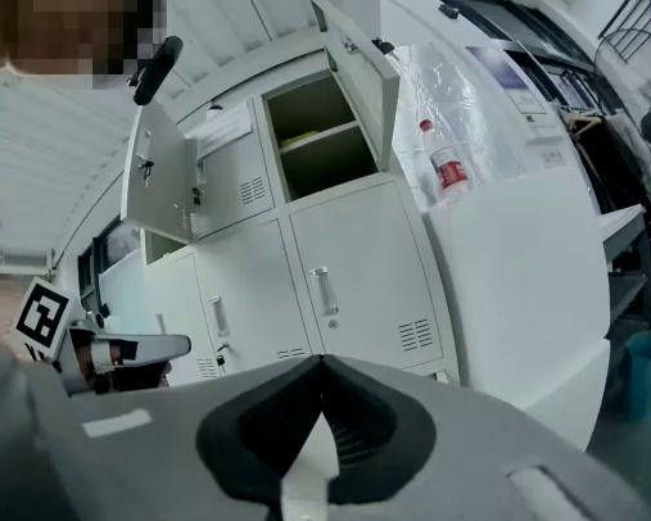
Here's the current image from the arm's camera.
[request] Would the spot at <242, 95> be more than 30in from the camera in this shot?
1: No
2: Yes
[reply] 2
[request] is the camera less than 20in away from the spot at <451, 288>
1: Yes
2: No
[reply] 1
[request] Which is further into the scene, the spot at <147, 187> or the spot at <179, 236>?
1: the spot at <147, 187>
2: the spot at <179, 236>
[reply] 2
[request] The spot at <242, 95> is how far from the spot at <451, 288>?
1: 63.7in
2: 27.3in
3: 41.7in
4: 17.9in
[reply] 1
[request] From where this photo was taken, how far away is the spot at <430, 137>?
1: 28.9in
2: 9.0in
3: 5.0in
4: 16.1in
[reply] 4
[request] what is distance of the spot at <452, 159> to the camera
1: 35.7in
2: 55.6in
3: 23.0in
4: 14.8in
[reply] 4
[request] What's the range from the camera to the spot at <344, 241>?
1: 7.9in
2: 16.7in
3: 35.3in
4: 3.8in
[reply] 2
